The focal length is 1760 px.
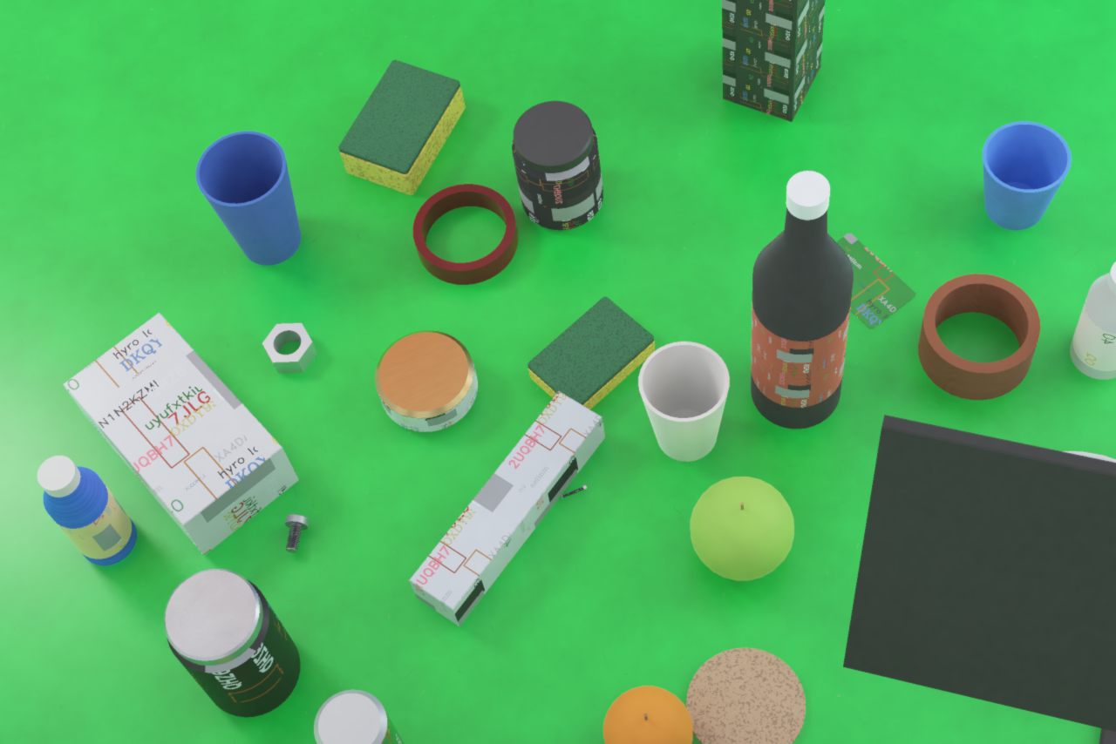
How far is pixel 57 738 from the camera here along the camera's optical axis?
55.39 inches

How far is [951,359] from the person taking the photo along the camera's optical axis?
1.444 meters

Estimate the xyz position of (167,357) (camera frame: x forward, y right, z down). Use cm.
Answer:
(149.2, -33.0, -1.2)

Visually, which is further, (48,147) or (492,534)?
(48,147)

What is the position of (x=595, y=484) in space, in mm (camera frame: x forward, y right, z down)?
(1471, 32, 94)

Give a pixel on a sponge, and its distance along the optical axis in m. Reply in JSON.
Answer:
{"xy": [592, 355], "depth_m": 1.502}

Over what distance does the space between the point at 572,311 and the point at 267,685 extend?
0.426 metres

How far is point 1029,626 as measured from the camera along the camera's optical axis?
3.562ft

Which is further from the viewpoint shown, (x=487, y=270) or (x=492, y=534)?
(x=487, y=270)

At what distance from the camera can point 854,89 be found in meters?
1.641

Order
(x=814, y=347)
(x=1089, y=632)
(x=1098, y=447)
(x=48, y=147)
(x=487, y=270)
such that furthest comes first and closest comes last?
(x=48, y=147) > (x=487, y=270) > (x=1098, y=447) > (x=814, y=347) > (x=1089, y=632)

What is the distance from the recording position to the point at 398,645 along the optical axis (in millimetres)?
1419

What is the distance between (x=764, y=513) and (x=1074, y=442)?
284mm

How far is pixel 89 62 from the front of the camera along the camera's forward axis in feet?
5.704

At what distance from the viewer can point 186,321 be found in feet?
5.196

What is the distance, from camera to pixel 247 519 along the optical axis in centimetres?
148.1

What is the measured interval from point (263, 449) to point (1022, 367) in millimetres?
626

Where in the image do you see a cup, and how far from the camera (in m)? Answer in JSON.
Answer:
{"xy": [247, 179], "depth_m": 1.583}

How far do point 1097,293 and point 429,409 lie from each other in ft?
1.807
